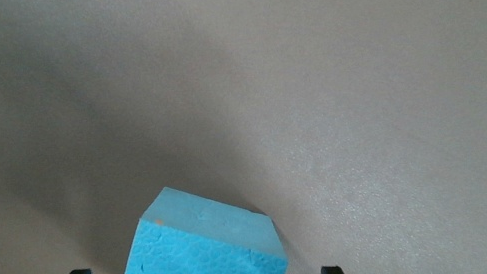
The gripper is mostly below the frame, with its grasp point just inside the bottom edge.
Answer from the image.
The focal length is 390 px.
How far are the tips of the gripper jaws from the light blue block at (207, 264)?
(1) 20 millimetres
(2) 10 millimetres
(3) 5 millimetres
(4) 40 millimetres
1
